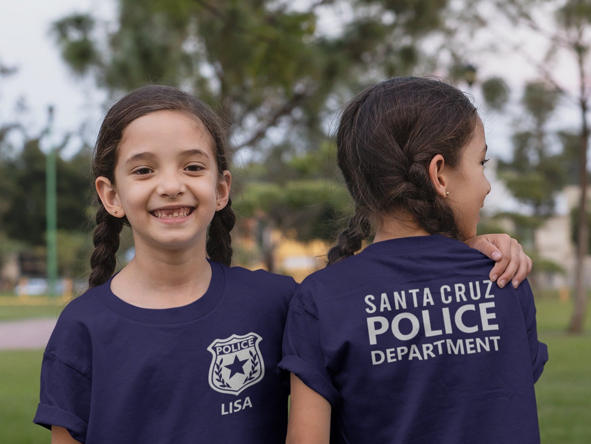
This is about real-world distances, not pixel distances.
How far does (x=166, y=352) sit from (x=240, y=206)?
818mm

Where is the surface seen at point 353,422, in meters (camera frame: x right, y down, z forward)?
(0.12, 0.42, 1.35)

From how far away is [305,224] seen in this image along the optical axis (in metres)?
24.6

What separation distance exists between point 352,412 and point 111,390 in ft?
1.80

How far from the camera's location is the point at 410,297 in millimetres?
1344

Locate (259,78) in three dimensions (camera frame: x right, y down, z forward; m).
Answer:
(-0.25, -1.00, 4.47)

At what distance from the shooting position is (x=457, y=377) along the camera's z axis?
51.6 inches

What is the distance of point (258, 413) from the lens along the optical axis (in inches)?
60.4

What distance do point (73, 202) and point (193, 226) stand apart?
3770 cm

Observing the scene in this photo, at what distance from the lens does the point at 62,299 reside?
87.2ft

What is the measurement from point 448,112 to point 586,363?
754 centimetres

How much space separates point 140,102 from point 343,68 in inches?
203

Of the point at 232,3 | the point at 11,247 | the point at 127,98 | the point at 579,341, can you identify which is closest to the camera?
the point at 127,98

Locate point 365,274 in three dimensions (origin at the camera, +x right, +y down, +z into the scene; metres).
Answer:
(0.15, 0.11, 1.38)

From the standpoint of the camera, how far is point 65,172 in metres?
37.1

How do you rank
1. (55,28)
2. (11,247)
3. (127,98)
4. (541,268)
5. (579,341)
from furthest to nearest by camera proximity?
(11,247)
(541,268)
(579,341)
(55,28)
(127,98)

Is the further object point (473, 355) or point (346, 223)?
point (346, 223)

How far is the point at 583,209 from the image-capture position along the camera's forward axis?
41.7 ft

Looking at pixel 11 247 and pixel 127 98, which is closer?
pixel 127 98

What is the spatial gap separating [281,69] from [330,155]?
236cm

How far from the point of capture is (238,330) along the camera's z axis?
1.56 m

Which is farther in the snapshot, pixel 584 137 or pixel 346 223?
pixel 584 137

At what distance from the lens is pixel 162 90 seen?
1702mm
